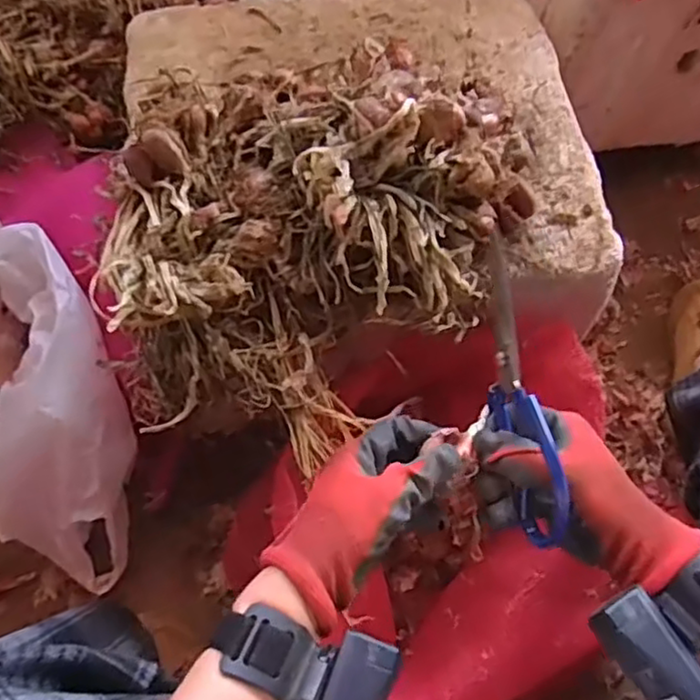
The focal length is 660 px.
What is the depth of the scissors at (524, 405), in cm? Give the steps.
Edges: (488, 248), (564, 538)
True span parallel to the image plane ≈ 19.5 cm
Span in pixels = sqrt((564 - 488)^2 + (538 - 248)^2) = 300 px
Distance from the camera = focal length * true span / span in pixels = 660 * 19.5 / 300 = 42.9 cm
